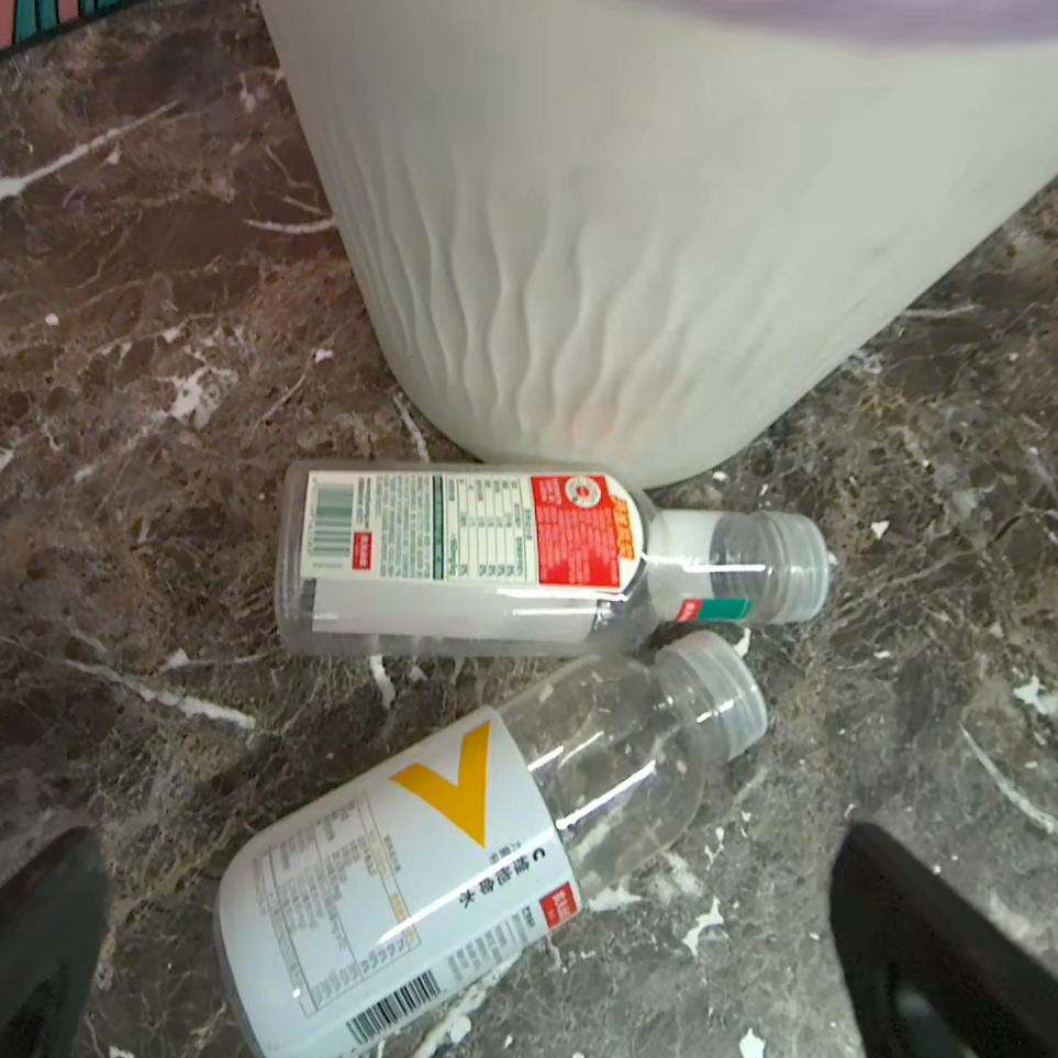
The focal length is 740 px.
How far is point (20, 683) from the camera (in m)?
0.30
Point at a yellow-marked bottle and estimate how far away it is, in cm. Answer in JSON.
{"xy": [443, 860], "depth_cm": 21.9}
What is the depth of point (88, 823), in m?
0.29
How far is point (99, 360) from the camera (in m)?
0.36
